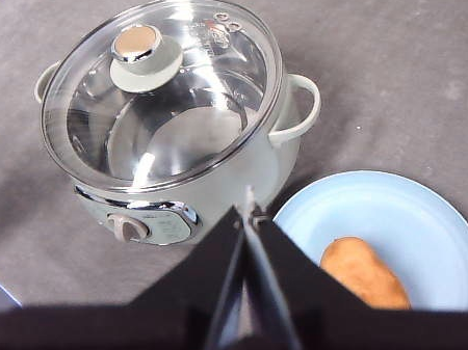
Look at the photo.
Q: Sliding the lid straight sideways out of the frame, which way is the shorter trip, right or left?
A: Left
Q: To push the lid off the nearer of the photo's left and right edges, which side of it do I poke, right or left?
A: Right
